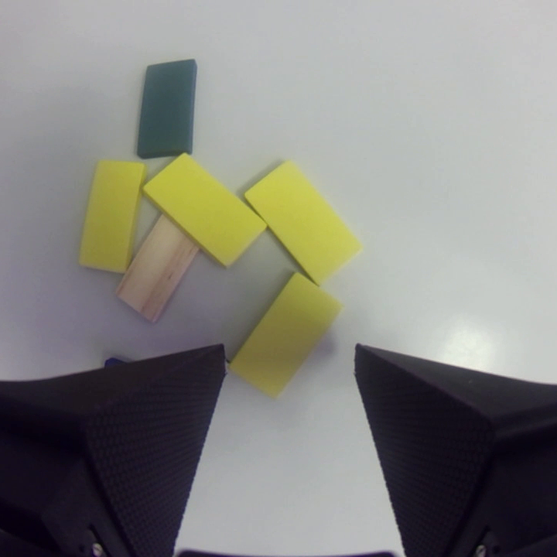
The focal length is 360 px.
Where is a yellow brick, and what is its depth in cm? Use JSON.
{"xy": [292, 320], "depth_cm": 12.1}
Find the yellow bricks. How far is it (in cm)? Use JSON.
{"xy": [203, 210], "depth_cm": 11.8}
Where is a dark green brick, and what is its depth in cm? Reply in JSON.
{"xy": [166, 108], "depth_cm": 12.1}
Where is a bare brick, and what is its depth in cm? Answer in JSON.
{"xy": [156, 268], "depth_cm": 12.0}
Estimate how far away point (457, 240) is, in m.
0.131
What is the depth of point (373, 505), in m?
0.125
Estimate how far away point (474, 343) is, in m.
0.130
